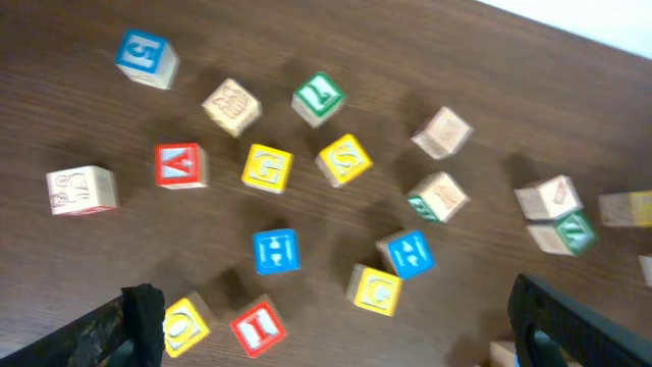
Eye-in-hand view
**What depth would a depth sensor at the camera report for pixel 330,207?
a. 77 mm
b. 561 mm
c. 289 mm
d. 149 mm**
c.

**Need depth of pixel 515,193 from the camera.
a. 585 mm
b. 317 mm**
b.

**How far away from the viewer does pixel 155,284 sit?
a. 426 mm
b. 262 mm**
b.

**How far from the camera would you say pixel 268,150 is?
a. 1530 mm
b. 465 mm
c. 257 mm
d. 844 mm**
c.

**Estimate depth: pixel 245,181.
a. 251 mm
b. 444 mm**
a.

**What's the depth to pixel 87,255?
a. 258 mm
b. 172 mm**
a.

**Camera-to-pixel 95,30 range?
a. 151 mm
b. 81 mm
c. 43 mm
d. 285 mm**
d.

